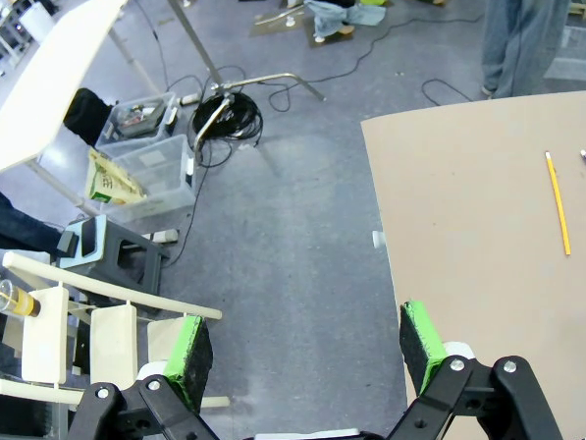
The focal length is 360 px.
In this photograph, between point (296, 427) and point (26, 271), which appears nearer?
point (26, 271)

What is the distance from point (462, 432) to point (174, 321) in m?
1.208

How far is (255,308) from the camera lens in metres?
1.454

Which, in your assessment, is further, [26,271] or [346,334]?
[346,334]

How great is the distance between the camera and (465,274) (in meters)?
0.459

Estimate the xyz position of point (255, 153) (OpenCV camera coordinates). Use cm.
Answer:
(-19.2, -34.1, 180.6)

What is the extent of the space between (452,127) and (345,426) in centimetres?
110.8

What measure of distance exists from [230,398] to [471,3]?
2.783 metres

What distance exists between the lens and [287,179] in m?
1.687

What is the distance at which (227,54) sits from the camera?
7.457 ft

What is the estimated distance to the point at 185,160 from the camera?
67.47 inches

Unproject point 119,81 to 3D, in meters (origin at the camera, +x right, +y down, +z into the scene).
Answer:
(-1.440, -1.155, 2.558)

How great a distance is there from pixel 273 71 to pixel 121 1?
1021 mm

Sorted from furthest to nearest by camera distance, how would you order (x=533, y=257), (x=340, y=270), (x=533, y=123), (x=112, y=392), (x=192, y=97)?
(x=192, y=97), (x=340, y=270), (x=533, y=123), (x=533, y=257), (x=112, y=392)

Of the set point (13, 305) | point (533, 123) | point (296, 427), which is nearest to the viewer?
point (533, 123)

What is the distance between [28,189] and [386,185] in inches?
113.64

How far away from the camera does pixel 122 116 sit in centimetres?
208.5

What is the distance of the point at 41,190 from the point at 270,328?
2.122 m

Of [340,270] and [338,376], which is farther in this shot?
[340,270]

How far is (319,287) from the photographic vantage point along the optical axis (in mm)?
1423

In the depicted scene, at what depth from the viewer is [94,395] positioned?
8.4 centimetres

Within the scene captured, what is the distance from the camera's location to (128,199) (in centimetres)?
172.1

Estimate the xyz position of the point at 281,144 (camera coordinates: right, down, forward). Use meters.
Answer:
(-0.060, -0.383, 1.786)
